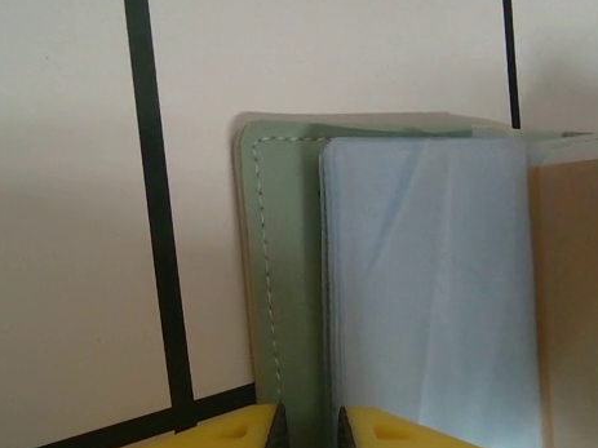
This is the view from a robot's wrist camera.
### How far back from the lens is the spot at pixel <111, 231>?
about 80 millimetres

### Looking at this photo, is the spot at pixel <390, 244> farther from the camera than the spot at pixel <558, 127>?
no

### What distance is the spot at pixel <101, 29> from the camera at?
about 80 millimetres

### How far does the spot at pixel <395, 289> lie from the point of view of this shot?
about 107 millimetres

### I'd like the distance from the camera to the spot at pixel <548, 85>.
about 147 millimetres

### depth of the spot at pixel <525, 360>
about 129 millimetres

